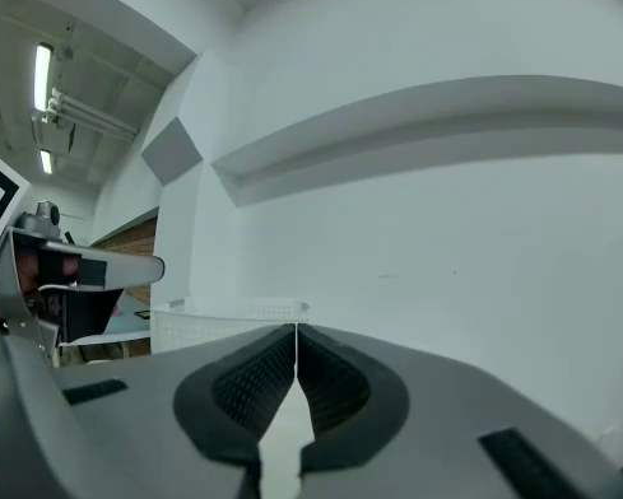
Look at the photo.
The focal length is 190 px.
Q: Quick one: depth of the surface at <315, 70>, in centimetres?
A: 46.3
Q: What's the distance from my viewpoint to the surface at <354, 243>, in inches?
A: 21.4
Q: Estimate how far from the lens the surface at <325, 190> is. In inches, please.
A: 23.5
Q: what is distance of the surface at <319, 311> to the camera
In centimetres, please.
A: 57.1
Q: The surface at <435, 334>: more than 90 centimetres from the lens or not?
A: no
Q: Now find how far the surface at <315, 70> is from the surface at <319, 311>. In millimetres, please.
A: 756
